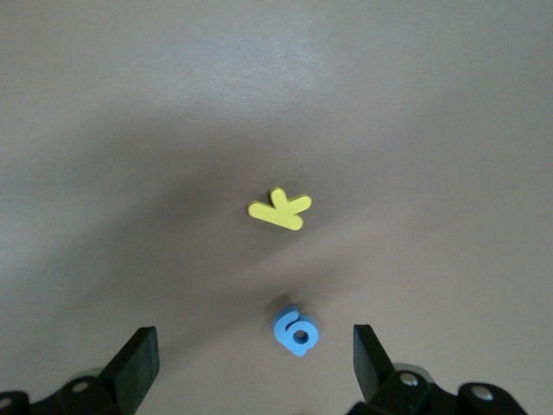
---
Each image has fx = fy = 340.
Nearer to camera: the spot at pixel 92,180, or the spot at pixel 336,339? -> the spot at pixel 92,180
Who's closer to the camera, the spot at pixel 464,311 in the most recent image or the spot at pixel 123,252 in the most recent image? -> the spot at pixel 123,252 in the most recent image
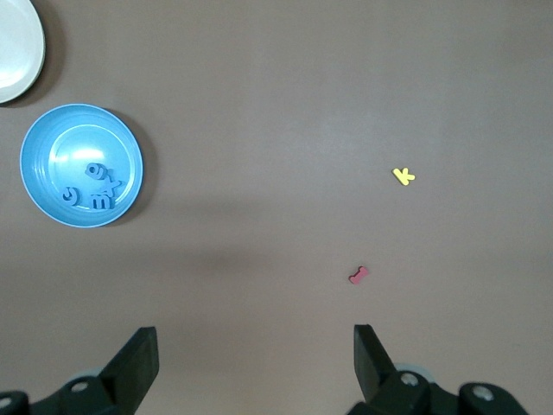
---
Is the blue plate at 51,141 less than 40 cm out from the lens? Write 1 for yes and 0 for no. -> 0
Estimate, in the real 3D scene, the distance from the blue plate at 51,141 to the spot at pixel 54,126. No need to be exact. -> 3 cm
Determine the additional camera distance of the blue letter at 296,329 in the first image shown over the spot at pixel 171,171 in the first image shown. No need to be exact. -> 3 cm
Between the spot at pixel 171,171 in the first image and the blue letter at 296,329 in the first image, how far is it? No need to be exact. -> 13 cm
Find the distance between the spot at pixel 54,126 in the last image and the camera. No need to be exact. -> 54 cm
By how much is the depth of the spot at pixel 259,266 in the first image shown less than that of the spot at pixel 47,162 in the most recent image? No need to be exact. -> 34 cm
